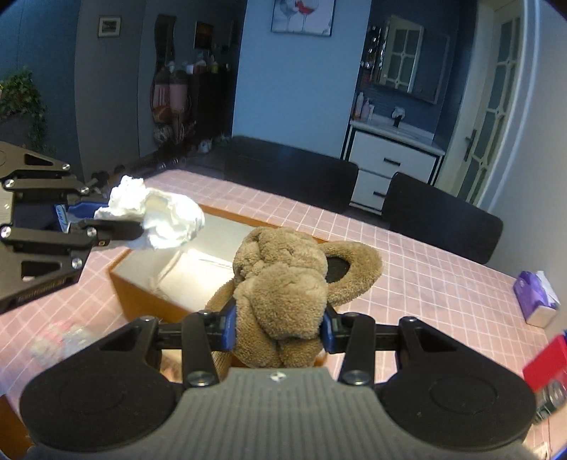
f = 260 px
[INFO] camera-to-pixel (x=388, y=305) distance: 47.0 cm
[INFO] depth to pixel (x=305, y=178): 76.7 cm
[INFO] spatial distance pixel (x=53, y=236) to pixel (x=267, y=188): 70.9 cm
